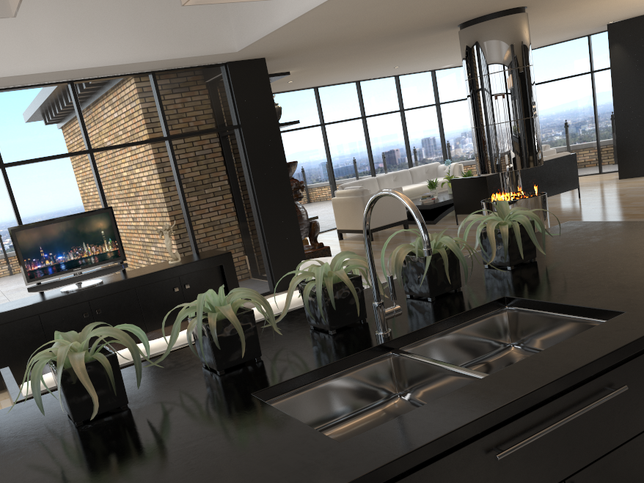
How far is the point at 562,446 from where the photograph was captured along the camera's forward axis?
4.36 feet

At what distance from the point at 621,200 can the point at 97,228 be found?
24.7 feet

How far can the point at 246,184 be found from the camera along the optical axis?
7.88 meters

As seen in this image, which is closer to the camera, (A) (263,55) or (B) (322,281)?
(B) (322,281)

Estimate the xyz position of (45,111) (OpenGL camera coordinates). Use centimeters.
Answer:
(-278, 129, -678)

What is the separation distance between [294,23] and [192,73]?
6.01ft

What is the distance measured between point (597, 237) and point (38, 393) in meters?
2.11

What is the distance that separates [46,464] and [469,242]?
26.1 feet

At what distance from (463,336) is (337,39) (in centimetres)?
625

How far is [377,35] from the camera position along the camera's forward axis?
7.89 m

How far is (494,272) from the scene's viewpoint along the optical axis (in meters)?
2.34

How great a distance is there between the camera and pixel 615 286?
188cm

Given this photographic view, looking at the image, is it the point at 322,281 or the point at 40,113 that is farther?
the point at 40,113

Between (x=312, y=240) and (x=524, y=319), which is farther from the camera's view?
(x=312, y=240)

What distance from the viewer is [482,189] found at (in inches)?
390

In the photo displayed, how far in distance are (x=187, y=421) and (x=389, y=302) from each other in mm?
935

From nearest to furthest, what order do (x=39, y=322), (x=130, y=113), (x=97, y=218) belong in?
1. (x=39, y=322)
2. (x=97, y=218)
3. (x=130, y=113)

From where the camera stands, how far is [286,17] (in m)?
6.09

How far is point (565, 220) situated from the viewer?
9.06 metres

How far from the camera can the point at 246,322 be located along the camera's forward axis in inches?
71.7

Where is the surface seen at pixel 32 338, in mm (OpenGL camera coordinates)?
(-2715, -910, -6065)

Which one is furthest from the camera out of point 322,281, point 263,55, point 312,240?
point 312,240

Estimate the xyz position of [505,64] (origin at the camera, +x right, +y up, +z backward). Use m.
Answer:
(2.19, 2.09, -7.94)
